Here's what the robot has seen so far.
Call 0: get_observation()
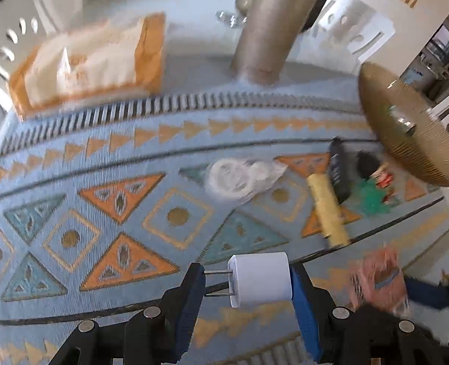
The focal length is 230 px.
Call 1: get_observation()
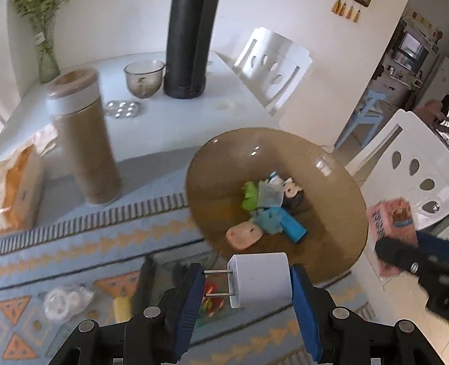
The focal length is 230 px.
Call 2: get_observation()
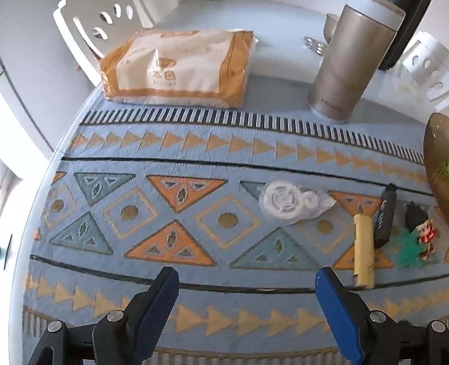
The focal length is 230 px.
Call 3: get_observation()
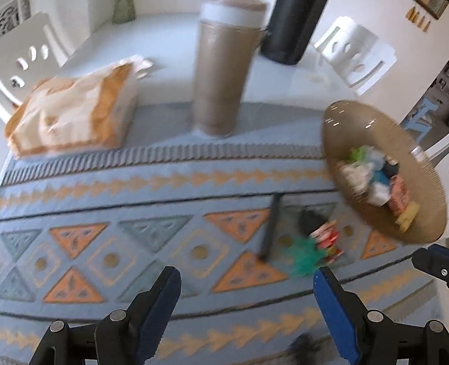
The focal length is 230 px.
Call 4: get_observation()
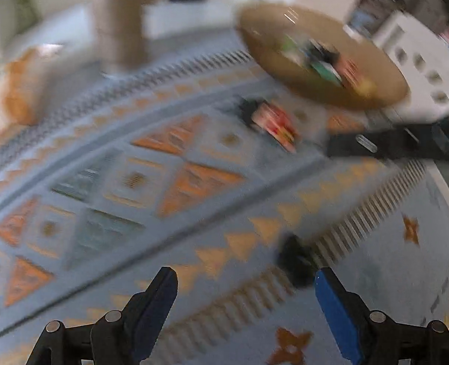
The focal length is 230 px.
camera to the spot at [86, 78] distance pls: 26.0cm
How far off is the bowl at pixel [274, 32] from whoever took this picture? 30.4cm
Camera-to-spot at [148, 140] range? 21.6cm
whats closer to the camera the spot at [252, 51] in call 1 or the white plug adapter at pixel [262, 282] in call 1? The white plug adapter at pixel [262, 282] in call 1
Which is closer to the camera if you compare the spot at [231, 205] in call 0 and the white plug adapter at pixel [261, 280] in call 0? The white plug adapter at pixel [261, 280] in call 0
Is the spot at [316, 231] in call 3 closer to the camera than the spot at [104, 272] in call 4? No
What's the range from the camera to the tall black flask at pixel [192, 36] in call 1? 42.4cm
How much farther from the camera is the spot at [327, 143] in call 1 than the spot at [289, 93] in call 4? 141.9cm
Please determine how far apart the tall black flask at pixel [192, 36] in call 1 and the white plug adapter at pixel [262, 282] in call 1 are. 49.8cm
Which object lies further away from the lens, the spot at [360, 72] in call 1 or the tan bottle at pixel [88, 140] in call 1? The spot at [360, 72] in call 1
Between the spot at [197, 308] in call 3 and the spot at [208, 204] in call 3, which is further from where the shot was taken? The spot at [208, 204] in call 3
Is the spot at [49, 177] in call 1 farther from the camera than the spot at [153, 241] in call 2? Yes
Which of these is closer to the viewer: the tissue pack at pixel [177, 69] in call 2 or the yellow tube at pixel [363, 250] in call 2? The yellow tube
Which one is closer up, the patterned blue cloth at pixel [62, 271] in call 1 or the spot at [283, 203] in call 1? The patterned blue cloth at pixel [62, 271] in call 1
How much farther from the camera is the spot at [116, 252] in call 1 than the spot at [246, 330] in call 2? 11.4cm
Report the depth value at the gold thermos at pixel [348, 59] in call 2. 21.3cm
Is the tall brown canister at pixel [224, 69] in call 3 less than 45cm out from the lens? Yes
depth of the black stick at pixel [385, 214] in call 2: 20.1cm
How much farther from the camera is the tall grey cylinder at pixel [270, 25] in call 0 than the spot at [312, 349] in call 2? 6.5cm
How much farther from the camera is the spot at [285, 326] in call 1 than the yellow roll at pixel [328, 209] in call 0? 3.5cm
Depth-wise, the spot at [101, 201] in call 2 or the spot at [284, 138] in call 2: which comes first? The spot at [101, 201] in call 2
